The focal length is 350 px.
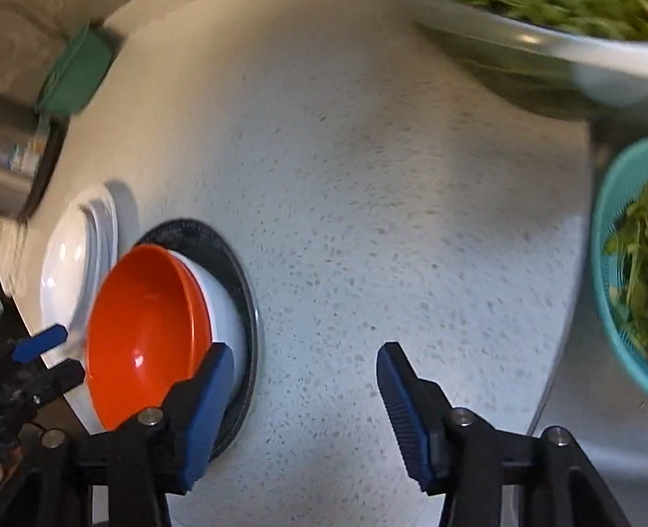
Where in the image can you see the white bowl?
(222,300)

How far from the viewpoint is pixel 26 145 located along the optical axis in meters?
0.423

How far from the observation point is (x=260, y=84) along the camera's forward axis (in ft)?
0.870

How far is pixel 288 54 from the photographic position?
25.9 centimetres

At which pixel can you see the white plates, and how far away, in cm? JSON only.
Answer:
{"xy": [69, 266], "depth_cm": 32.1}

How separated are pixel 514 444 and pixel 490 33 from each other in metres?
0.129

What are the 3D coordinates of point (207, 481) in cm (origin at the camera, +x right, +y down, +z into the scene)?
(-8.7, 16.8, 21.9)

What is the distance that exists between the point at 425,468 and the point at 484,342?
0.110 metres

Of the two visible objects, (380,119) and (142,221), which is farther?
(142,221)

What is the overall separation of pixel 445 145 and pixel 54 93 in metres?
0.626

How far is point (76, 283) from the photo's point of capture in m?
0.314

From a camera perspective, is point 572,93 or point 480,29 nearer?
point 480,29

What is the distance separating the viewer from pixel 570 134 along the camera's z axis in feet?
0.491

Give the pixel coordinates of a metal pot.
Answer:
(1, 164)

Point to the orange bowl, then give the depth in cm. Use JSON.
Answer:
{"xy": [143, 328], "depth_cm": 23.5}

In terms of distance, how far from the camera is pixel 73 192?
1.341 ft

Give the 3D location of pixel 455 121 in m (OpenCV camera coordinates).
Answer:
(0.078, -0.083, 0.183)

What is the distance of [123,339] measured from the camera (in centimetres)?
22.9

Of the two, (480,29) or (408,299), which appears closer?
(480,29)

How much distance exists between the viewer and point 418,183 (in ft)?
0.621

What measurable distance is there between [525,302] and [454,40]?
0.137 m
